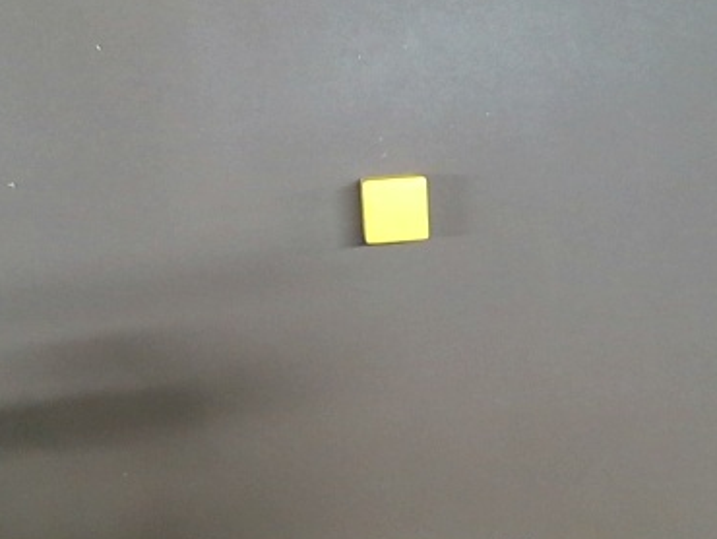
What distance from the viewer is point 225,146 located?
631mm

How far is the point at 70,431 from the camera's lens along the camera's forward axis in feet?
2.20

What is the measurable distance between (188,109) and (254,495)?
35.1 cm

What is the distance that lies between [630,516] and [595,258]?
0.25m

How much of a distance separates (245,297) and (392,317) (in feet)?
0.43

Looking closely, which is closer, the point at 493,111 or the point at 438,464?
the point at 493,111

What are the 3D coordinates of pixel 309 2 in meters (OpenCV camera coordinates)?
(-0.041, -0.217, 0.613)

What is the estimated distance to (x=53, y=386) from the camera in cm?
66.2

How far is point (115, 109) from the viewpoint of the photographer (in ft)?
2.04

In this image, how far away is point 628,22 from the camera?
624 millimetres

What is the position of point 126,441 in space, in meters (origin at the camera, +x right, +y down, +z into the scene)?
(-0.212, 0.157, 0.673)

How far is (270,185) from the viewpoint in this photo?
63.8 cm

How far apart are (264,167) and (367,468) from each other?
28.6 centimetres

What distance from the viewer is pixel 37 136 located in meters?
0.62

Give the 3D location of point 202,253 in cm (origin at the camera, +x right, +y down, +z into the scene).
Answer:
(-13.5, -1.4, 64.6)

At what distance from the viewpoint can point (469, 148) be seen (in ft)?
2.09

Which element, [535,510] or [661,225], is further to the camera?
[535,510]

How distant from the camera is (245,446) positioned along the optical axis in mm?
677

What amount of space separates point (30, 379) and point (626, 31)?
59.4 cm

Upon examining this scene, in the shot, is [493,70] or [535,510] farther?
[535,510]

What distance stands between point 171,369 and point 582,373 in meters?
0.37
